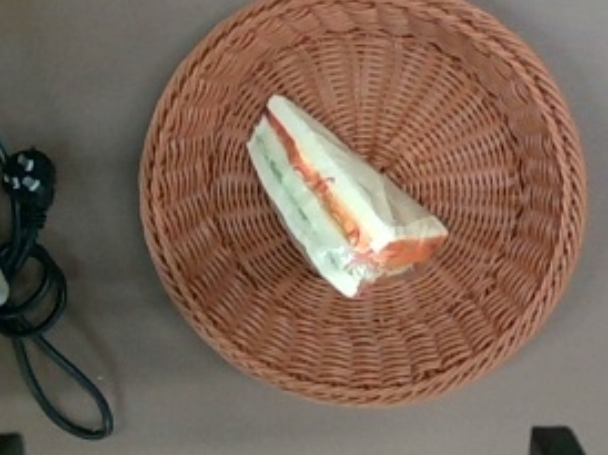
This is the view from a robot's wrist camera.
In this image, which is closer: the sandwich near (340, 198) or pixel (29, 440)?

sandwich near (340, 198)

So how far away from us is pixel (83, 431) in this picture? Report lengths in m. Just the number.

0.705

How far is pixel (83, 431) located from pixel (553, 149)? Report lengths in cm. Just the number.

42.3

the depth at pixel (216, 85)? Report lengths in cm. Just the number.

58.0

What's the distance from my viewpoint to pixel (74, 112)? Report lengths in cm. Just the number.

63.0

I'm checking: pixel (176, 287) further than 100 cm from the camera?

no

